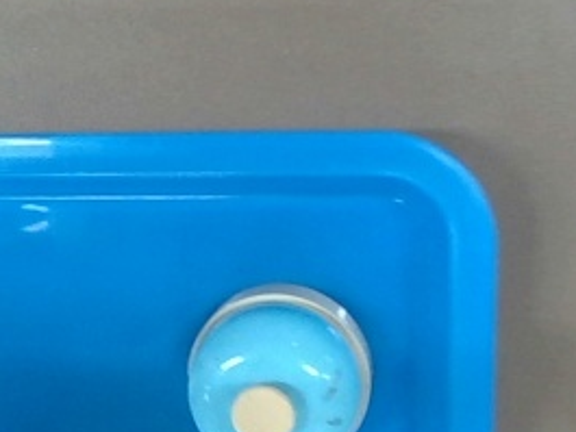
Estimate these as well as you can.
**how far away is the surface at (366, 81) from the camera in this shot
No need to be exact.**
28 centimetres.

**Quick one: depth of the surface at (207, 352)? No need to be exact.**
28 centimetres.

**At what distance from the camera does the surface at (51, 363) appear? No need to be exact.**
32 centimetres.

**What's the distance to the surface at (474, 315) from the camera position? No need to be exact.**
26 centimetres.

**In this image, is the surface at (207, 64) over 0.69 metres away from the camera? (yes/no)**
No.

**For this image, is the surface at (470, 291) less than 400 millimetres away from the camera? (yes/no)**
Yes.

